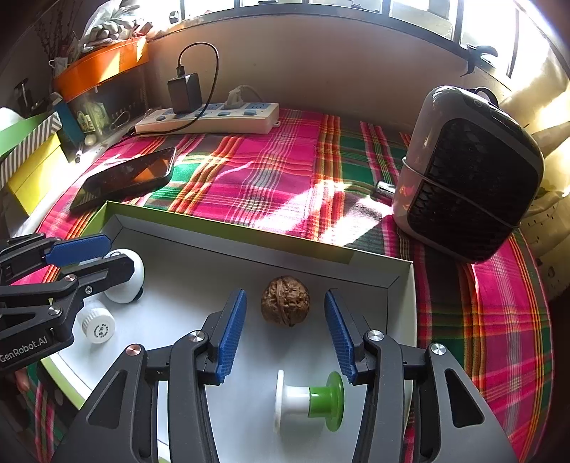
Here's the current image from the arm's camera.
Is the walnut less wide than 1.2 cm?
no
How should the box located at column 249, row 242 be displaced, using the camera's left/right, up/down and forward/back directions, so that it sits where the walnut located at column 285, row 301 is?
right: 2.2 cm / down: 3.1 cm / back: 2.4 cm
